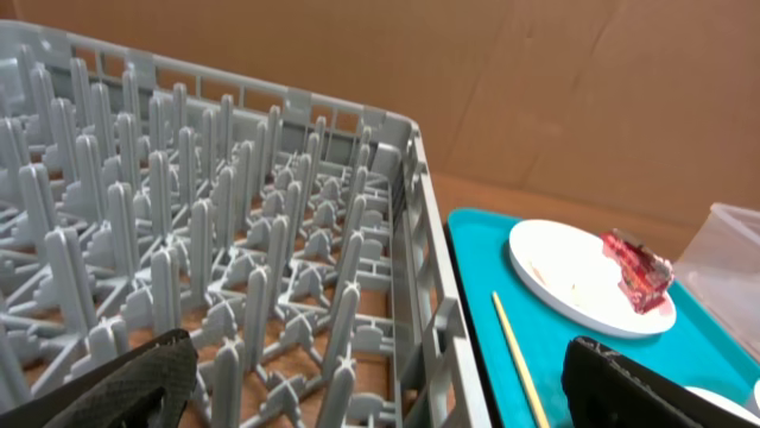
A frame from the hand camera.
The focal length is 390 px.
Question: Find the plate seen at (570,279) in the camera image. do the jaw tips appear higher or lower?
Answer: In the camera image, the jaw tips appear lower than the plate seen at (570,279).

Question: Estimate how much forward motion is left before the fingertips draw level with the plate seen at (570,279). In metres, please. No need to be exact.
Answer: The gripper's remaining advance to be level with the plate seen at (570,279) is 0.29 m.

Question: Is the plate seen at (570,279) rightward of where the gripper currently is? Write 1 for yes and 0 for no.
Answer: 1

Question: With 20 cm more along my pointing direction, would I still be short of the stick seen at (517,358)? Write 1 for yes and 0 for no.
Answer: 0

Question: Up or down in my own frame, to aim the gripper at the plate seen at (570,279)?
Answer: To aim directly at the plate seen at (570,279), the end effector must shift, in its own frame, down.

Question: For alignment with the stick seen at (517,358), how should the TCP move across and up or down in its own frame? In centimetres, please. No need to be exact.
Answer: The in-plane displacement from the gripper axis to the stick seen at (517,358) amounts to 11 cm to the right and 18 cm down.

